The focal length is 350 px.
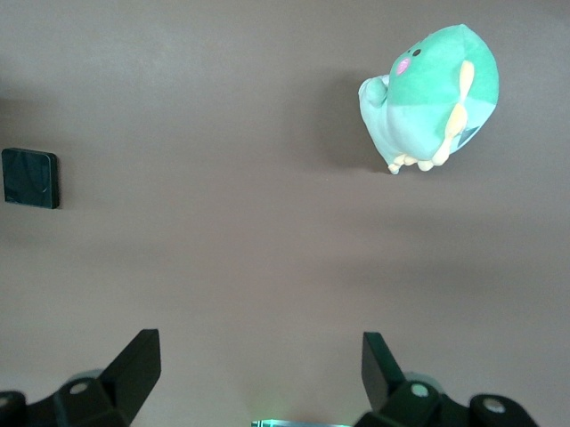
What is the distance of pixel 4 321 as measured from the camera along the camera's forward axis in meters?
0.592

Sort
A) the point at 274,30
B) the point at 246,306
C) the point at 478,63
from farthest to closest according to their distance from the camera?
the point at 246,306 > the point at 274,30 > the point at 478,63

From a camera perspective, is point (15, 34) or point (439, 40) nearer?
point (439, 40)

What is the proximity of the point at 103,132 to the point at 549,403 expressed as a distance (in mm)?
874

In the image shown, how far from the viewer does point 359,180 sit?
516 mm

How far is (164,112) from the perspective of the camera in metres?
0.497

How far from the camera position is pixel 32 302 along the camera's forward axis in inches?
22.91

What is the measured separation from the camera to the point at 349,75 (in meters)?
0.478

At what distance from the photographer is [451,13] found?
17.98 inches

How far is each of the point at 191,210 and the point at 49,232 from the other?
23.6 cm

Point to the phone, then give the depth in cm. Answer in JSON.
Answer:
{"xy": [30, 178], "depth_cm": 51.2}

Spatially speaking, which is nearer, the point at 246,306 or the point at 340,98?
the point at 340,98

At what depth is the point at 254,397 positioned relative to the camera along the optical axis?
0.622 meters

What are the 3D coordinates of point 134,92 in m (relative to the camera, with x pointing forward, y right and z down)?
(0.491, -0.218, -0.176)

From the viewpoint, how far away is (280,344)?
592 millimetres

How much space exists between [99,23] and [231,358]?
55.5 centimetres

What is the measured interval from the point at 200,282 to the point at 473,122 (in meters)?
0.446

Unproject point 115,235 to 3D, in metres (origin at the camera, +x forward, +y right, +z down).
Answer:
(0.547, -0.274, 0.033)
